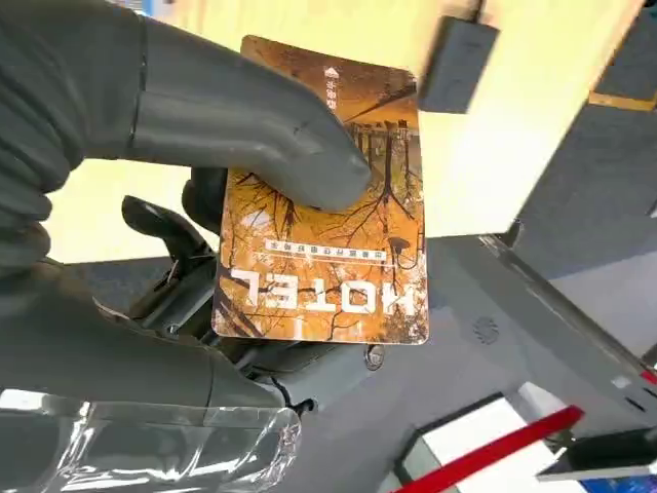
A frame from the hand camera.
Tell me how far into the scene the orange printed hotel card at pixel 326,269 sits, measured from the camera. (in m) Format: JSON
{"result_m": 0.110}
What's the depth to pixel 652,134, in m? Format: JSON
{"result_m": 2.175}
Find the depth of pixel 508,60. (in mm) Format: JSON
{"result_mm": 374}
